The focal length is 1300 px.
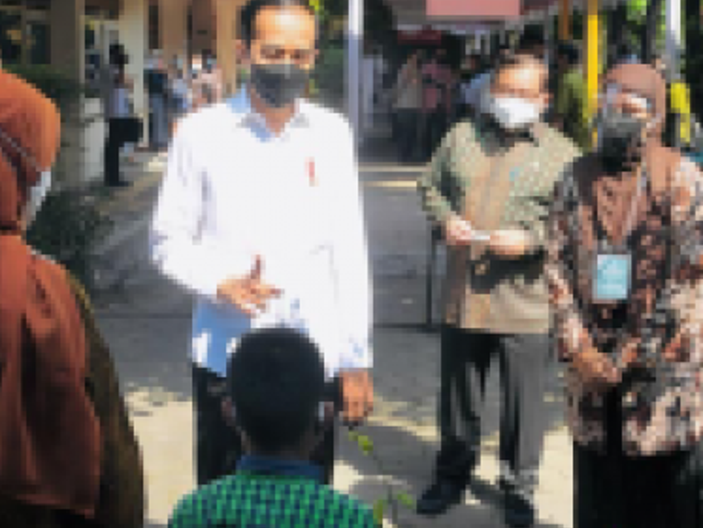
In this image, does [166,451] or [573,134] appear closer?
[166,451]

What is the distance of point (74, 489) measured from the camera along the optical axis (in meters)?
2.30

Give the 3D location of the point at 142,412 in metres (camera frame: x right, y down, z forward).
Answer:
(-1.16, 0.82, 7.21)

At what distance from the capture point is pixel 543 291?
5.31 meters

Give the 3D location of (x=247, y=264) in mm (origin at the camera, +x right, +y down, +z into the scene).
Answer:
(-292, 3, 3676)

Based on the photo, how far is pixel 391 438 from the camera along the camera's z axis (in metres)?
6.77

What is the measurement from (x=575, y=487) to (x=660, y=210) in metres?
1.05

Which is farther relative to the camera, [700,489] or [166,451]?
[166,451]

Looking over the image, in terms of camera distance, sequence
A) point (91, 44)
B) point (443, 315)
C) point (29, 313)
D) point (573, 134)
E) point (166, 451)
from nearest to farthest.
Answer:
point (29, 313) < point (443, 315) < point (166, 451) < point (573, 134) < point (91, 44)

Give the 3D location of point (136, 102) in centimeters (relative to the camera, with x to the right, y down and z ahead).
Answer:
(-366, -275, 2230)

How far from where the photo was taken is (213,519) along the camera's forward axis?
2.35 meters

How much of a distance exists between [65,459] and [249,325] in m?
1.38

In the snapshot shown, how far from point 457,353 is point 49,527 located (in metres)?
3.31

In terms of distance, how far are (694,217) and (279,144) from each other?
51.8 inches

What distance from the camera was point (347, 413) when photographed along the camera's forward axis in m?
3.63

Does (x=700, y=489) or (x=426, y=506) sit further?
(x=426, y=506)

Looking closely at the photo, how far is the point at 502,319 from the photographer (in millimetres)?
5284

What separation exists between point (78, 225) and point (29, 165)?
7799mm

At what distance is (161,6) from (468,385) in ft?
86.0

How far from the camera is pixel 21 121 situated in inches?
90.9

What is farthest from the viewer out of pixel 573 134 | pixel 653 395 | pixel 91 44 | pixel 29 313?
pixel 91 44

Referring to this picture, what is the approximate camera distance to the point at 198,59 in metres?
25.8

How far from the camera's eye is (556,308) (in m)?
4.22
